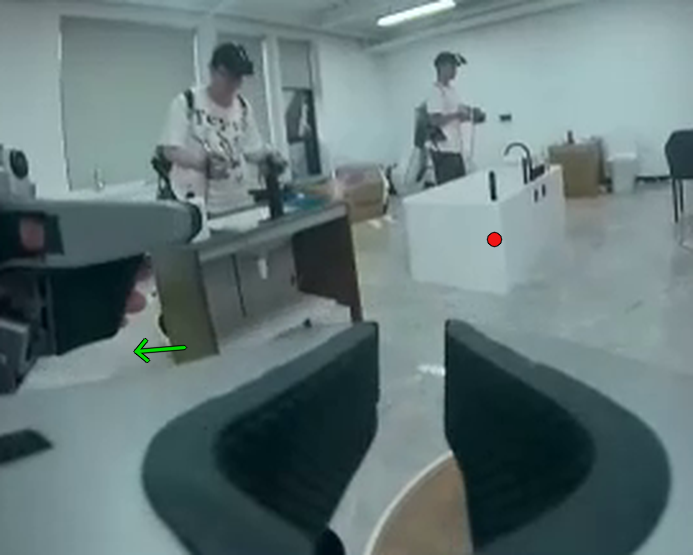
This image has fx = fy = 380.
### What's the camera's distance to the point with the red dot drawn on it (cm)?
around 212 cm

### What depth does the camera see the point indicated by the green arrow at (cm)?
around 215 cm

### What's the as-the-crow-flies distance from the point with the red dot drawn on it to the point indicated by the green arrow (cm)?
around 209 cm

